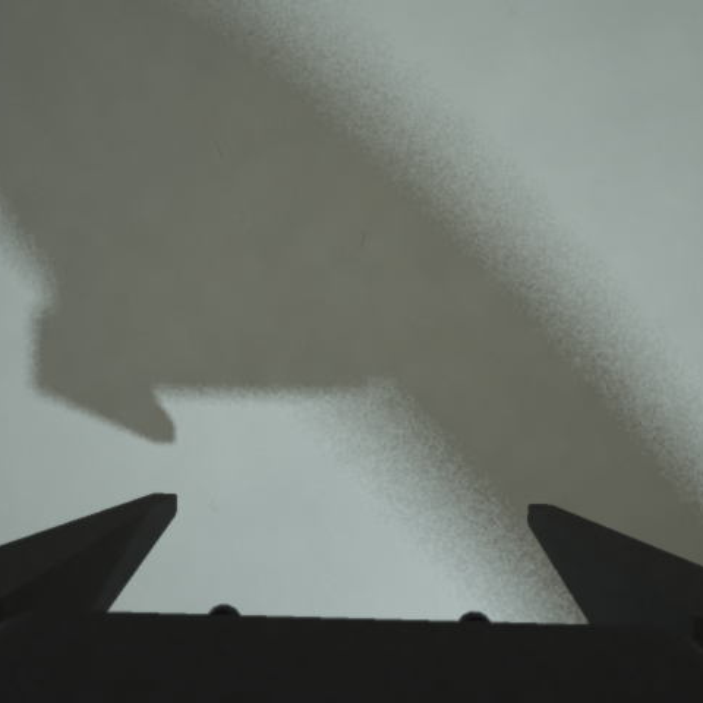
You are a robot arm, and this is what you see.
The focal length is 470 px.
Query: remaining gripper advance to the spot at column 397, row 459 in inches? Answer in JSON.
Result: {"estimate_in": 1.3}
Query: What would it take, sideways and vertically, for the arm to point at the spot at column 397, row 459 in inches? Answer in JSON. Positive means right and down.
Result: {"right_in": 0.6, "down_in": -0.2}
Query: How much does the wrist need to advance for the fingertips to be even with the spot at column 12, row 13 in inches? Answer in JSON.
Result: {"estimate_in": 2.3}
Query: if the hand moves 1.7 in straight ahead, does it still fall short of the spot at column 352, row 50
Answer in JSON.
Result: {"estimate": true}
Query: Is the target, the spot at column 12, row 13, left or right of where the fingers are? Answer in JSON.
Result: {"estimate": "left"}
